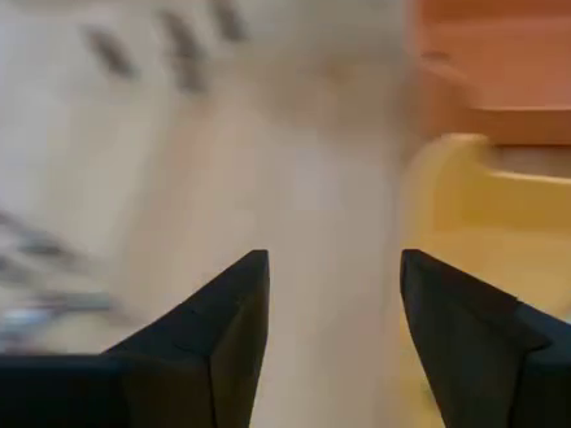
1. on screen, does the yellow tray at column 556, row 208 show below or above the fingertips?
above
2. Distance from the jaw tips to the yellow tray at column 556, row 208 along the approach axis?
about 112 mm
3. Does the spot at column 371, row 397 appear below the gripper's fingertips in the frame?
yes
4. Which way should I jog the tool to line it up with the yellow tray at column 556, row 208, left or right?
right
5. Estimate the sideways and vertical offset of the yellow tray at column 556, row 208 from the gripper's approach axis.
right by 127 mm and down by 26 mm
